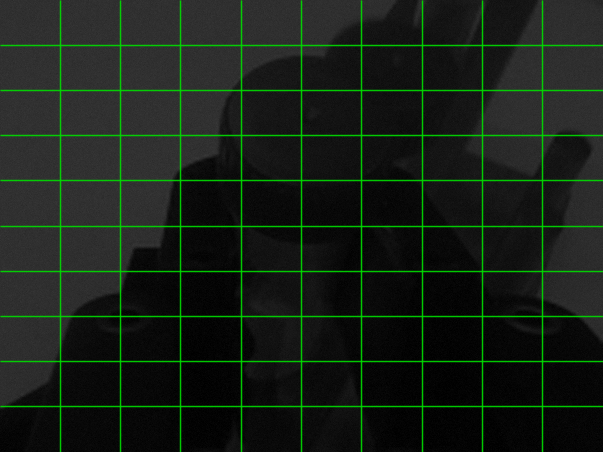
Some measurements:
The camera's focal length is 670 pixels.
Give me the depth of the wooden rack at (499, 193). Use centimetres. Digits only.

24.2

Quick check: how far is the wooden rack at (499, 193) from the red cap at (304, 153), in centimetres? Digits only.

18.9

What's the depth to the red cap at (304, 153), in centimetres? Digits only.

6.5

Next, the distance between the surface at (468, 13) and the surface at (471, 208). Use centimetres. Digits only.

9.6

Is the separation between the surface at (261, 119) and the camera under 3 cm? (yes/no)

No

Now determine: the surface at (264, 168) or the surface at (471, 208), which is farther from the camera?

surface at (471, 208)

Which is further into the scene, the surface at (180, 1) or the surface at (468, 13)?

surface at (180, 1)

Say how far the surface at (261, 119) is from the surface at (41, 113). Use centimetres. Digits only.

23.7

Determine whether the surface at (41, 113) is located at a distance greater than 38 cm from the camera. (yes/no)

No

